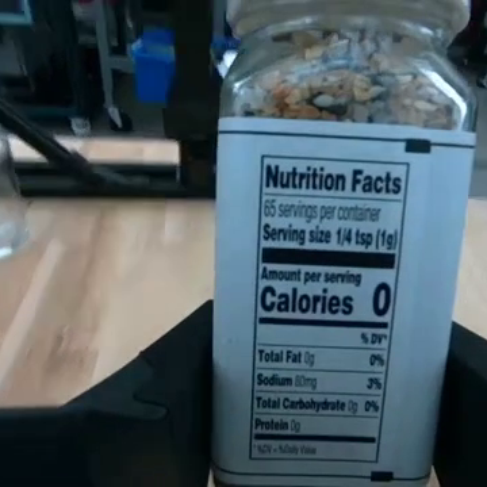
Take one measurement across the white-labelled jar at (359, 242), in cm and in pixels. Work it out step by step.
Actual size ≈ 4.1 cm
Edges: (217, 240), (458, 244)
Size in the image = √((458 - 217)² + (244 - 240)²) = 241 px
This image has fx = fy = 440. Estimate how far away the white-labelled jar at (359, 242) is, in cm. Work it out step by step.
Depth = focal length · actual size / size in the image = 440 · 4.1 / 241 = 7.5 cm
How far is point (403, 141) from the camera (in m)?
0.072
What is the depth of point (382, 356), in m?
0.077
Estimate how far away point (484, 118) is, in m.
3.338
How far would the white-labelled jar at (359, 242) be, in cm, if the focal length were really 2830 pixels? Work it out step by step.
Depth = focal length · actual size / size in the image = 2830 · 4.1 / 241 = 48.1 cm
